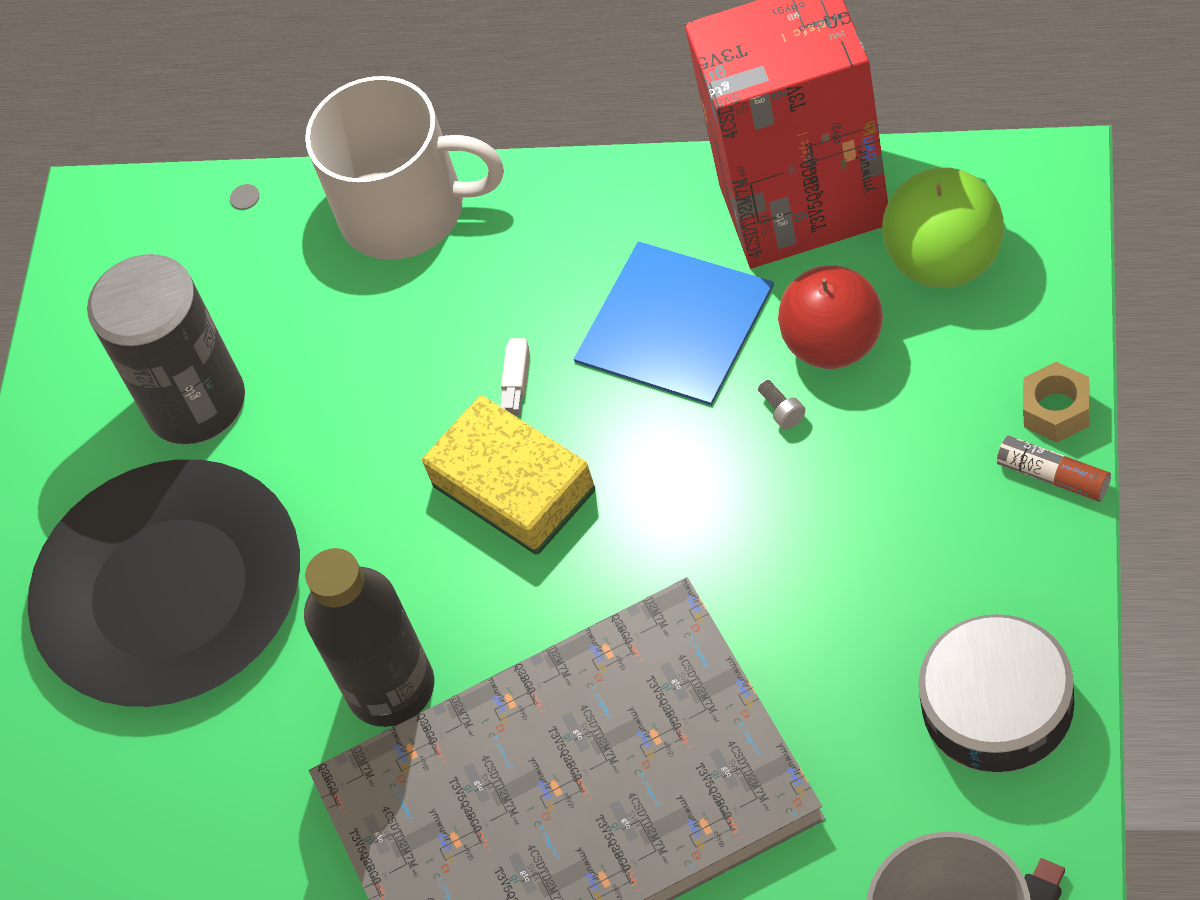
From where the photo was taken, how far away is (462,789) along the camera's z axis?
1.580 metres

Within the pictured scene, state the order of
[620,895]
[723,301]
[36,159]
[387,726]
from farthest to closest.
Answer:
[36,159] → [723,301] → [387,726] → [620,895]

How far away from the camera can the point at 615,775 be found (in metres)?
1.569

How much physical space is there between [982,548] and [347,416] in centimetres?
40.8

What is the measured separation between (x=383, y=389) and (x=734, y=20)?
0.323 meters

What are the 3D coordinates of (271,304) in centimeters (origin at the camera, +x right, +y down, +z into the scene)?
(-21.3, -9.4, 180.5)

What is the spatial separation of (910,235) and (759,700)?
12.00 inches

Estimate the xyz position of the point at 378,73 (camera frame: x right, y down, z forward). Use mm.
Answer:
(-241, -410, 3041)

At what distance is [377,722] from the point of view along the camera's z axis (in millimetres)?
1626

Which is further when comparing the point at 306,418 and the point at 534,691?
the point at 306,418

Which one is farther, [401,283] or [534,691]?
[401,283]

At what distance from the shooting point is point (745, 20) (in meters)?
1.650

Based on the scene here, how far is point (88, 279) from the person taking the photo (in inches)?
72.50

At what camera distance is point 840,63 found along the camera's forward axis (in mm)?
1622

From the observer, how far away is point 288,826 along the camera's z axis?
160.7 cm

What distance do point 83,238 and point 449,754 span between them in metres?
0.487

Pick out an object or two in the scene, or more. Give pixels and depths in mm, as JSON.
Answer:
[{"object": "mug", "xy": [380, 144], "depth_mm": 1834}, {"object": "plug", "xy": [515, 375], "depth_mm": 1729}]

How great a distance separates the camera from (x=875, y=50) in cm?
294.2
